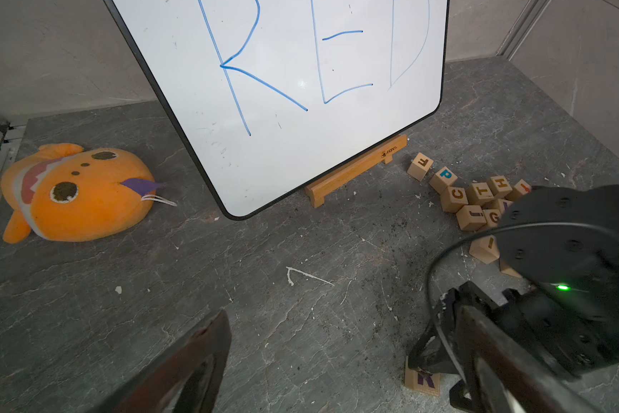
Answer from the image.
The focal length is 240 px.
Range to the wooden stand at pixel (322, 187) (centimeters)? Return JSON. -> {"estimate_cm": 33.6}
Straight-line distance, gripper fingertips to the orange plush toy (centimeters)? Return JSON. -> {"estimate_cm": 33.1}
